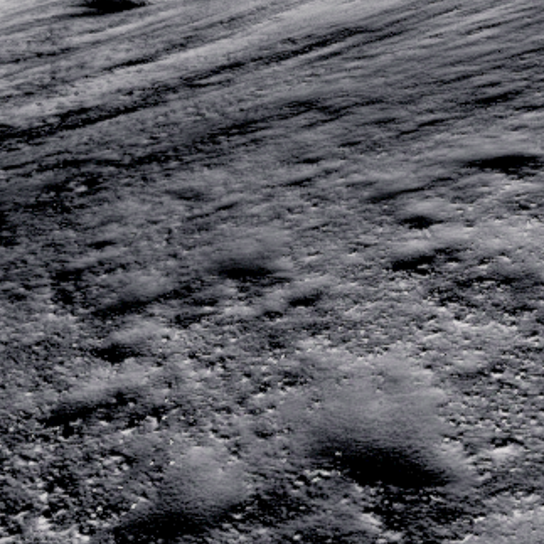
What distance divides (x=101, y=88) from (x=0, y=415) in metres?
34.3

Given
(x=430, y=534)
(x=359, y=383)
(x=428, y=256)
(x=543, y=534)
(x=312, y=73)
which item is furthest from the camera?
(x=312, y=73)

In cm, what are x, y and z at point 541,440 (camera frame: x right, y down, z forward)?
(201, 124, 360)

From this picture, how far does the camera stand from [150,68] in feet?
131

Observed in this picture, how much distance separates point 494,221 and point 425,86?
7.26 metres

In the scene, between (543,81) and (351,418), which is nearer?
(351,418)

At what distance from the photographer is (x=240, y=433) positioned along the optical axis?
478 centimetres

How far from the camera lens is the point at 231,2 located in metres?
65.8

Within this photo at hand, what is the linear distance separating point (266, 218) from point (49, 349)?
12.2 feet

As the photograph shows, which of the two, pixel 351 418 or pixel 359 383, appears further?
pixel 359 383

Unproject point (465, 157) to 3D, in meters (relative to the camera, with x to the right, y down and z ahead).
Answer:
(3.11, -1.77, 8.62)

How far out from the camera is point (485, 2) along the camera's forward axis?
19687 mm

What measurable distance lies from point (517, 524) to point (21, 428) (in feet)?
16.5

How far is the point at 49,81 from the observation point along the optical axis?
2043 inches

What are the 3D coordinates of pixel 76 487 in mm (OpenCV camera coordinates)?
(-1696, 1929, 4849)

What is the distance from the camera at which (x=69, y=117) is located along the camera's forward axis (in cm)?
3040

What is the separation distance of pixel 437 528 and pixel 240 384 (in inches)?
103

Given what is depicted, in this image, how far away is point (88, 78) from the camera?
149 feet

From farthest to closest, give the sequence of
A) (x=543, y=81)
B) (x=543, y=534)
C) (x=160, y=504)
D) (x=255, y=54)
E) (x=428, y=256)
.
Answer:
(x=255, y=54) → (x=543, y=81) → (x=428, y=256) → (x=160, y=504) → (x=543, y=534)

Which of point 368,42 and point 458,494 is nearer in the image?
point 458,494

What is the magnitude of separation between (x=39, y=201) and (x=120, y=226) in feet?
16.0

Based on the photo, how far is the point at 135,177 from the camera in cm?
1411

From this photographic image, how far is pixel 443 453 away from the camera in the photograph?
12.5ft
